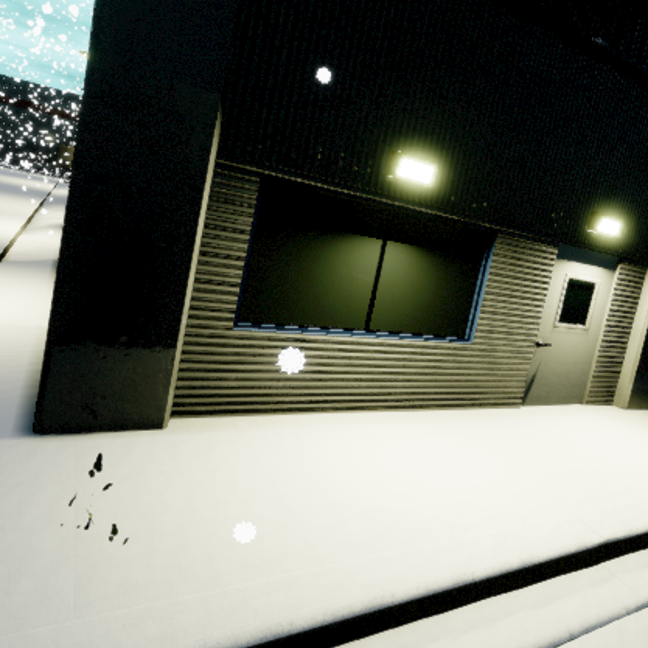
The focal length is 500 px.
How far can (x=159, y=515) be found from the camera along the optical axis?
3516 mm

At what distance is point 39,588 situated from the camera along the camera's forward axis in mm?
2818

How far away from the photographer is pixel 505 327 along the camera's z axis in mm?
6442

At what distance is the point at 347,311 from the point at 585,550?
9.99ft

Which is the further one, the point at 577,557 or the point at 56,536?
the point at 577,557

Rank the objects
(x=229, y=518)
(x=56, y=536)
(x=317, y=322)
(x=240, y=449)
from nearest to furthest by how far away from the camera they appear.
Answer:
(x=56, y=536) → (x=229, y=518) → (x=240, y=449) → (x=317, y=322)

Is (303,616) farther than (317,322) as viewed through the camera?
No

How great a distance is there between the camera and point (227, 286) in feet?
15.5

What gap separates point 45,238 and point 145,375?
1246 cm

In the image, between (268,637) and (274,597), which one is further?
(274,597)

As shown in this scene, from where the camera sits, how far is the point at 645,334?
7565 millimetres

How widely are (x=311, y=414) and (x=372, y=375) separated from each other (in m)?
0.80

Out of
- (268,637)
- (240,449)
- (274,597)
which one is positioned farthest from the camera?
(240,449)

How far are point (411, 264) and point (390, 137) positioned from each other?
1.48 metres

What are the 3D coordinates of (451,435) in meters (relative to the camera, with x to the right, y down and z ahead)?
(1.45, 1.22, 5.59)

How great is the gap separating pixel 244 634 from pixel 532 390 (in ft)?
18.4

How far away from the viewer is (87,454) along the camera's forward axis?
160 inches

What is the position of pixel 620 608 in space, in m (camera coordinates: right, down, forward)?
(2.13, 2.01, 3.59)

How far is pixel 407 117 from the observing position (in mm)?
4980

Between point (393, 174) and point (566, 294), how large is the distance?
358 centimetres

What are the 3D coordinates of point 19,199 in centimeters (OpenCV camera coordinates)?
(-1327, -562, 2297)

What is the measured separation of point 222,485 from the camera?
13.0 feet

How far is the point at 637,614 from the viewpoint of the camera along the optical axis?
12.0ft
